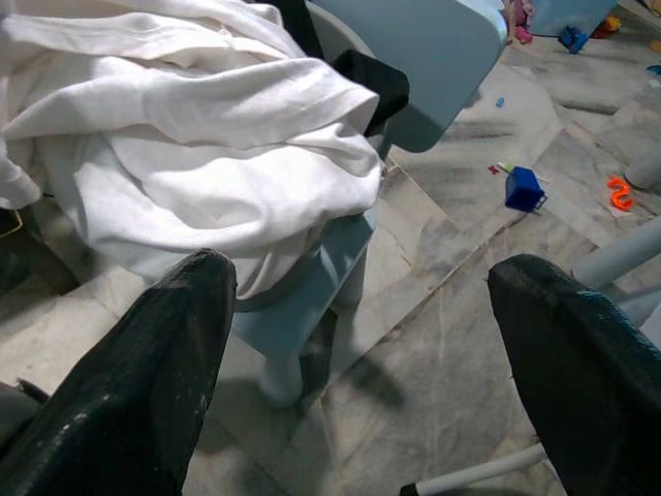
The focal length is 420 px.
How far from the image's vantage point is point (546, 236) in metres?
1.08

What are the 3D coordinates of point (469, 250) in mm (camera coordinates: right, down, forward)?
(344, 12, 1030)

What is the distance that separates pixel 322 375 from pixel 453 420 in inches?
10.88

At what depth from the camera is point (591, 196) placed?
3.836ft

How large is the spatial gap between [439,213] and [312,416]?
1.905ft

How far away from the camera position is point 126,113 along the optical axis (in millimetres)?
269

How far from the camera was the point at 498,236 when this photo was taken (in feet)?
3.49

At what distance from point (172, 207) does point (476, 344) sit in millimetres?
812

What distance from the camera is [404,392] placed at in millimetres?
850

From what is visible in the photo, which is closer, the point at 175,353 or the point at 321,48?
the point at 175,353

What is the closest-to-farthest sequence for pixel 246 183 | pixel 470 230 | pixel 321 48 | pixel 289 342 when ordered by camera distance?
pixel 246 183, pixel 321 48, pixel 289 342, pixel 470 230

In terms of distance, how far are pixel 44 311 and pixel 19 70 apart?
70.0 centimetres

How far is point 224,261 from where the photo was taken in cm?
9.6

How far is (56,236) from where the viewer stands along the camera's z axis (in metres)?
0.91

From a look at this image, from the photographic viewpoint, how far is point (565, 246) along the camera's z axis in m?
1.07

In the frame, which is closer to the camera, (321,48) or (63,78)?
(63,78)

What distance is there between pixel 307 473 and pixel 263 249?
642 mm

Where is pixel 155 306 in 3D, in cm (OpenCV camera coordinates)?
(-2.9, 1.0, 6.9)

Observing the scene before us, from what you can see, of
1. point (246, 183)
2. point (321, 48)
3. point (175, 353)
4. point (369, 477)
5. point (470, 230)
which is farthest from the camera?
point (470, 230)

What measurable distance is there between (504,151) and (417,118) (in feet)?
2.73

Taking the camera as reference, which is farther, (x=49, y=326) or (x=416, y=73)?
(x=49, y=326)

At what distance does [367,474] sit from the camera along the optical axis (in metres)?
0.77

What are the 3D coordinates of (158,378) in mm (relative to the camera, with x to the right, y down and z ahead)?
(-25, 19, 61)
